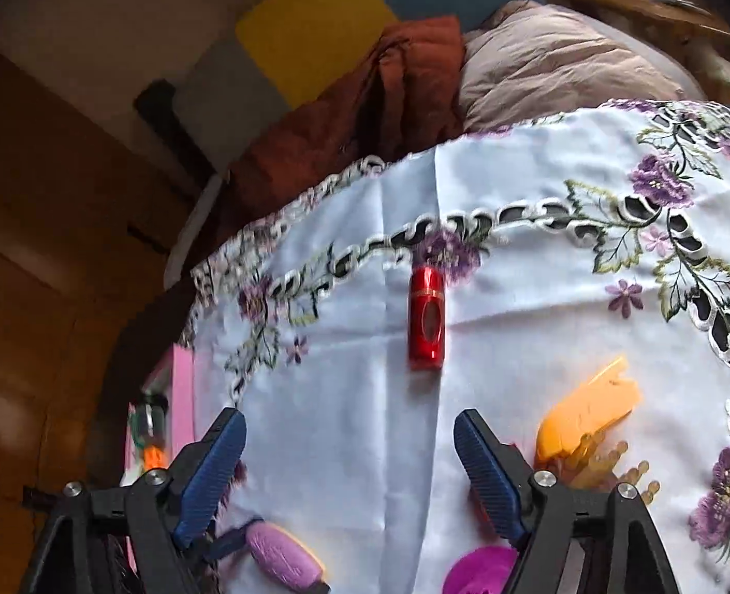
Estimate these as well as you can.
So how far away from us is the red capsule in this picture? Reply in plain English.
Looking through the camera, the red capsule is about 20.9 centimetres away.
